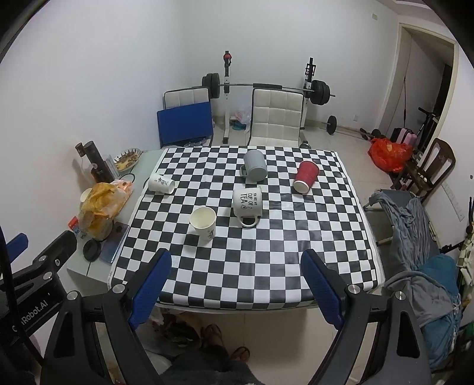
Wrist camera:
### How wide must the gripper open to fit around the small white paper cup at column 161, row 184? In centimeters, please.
8 centimeters

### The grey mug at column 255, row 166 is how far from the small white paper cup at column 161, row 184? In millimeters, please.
361 millimeters

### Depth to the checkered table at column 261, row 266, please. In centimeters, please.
51 centimeters

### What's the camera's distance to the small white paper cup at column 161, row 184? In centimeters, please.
65 centimeters

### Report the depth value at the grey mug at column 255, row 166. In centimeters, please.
67 centimeters

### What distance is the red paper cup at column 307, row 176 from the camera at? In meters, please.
0.65 meters

